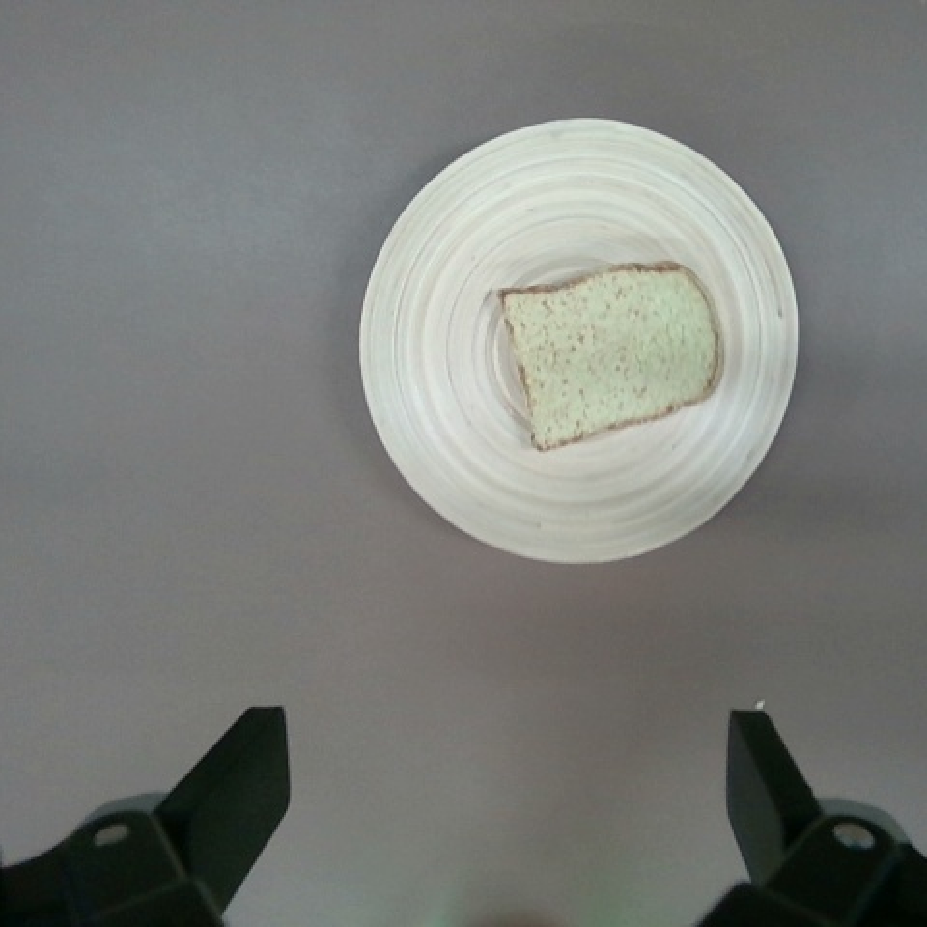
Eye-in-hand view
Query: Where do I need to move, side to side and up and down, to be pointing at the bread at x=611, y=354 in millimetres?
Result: Just 49 mm to the right and 113 mm up.
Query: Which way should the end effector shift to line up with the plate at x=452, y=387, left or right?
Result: Should be left.
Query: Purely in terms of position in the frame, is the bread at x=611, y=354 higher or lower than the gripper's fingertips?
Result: The bread at x=611, y=354 is higher in the frame.
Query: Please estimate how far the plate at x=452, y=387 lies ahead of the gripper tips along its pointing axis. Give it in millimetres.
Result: 384 mm ahead.
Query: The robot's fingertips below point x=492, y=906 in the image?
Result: No.
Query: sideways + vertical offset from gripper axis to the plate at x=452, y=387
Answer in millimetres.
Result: To center the plate at x=452, y=387 on the tool axis, the gripper moves 64 mm to the left and 90 mm up.
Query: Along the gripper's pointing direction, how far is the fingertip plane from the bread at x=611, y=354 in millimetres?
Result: I'd say 374 mm.
